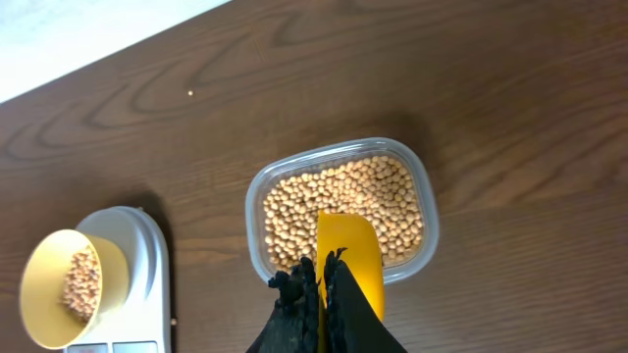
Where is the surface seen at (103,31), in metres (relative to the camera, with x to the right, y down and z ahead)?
(-0.304, -0.209, 0.462)

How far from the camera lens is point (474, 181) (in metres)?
0.302

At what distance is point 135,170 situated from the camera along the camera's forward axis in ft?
1.448

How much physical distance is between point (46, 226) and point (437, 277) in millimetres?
549

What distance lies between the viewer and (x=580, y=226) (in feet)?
0.883

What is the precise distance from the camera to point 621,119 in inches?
10.86

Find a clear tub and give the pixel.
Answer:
[253,226]

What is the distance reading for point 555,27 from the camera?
0.307m

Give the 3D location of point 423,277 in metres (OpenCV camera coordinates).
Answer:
(0.106, 0.097, 0.300)

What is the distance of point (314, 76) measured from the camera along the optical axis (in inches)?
14.95

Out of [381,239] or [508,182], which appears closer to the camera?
[381,239]

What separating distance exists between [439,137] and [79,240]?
1.368 feet

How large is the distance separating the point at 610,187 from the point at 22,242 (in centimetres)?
74.1

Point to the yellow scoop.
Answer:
[348, 245]

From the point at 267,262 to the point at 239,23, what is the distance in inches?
12.90

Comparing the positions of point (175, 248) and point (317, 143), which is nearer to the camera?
point (317, 143)

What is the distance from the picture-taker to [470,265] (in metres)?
0.290

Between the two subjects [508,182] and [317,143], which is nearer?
[508,182]

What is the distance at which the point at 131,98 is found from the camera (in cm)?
47.2
